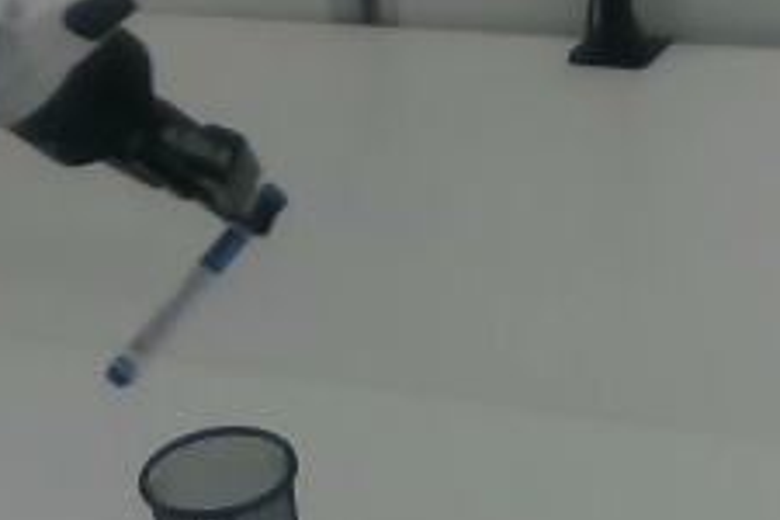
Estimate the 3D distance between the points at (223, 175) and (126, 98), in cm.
6.1
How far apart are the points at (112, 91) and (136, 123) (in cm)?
2.3
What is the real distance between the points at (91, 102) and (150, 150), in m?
0.055
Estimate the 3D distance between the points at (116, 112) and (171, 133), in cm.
3.5
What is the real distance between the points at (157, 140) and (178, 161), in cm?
2.4
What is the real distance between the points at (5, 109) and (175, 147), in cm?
9.4
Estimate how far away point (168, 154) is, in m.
1.042
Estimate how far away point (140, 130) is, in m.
1.028
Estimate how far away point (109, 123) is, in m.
1.016
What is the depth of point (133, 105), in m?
1.019
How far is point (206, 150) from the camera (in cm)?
103.5
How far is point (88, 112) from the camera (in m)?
1.007
